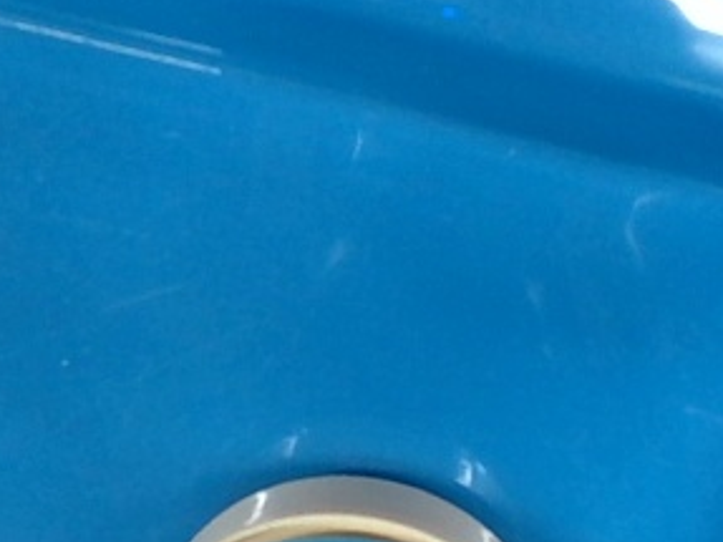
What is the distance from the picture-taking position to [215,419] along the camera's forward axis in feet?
0.483

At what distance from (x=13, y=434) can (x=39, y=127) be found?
47mm

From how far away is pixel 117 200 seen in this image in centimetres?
14.2

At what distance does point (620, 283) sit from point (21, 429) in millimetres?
93

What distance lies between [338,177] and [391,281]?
1.6 centimetres

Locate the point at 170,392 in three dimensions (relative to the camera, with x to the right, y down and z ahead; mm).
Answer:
(-29, 18, 147)

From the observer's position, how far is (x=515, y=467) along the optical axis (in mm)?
143

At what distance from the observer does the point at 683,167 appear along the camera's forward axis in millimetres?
130

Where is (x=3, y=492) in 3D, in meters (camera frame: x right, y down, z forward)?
(-0.056, 0.035, 0.153)

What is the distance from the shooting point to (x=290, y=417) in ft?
0.479

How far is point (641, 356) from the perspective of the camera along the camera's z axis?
0.138 meters

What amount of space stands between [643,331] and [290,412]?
53mm

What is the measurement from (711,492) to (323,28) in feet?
0.283

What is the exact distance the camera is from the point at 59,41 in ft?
0.454

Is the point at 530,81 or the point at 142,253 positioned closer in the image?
the point at 530,81

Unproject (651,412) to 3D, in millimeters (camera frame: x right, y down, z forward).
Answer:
(42, 21, 139)

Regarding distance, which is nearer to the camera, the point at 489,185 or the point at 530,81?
the point at 530,81

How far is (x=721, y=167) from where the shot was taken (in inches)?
5.00

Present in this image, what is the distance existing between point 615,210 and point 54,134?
0.258 ft

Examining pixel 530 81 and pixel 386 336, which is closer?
pixel 530 81

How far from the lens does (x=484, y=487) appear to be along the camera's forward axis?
14.4 centimetres
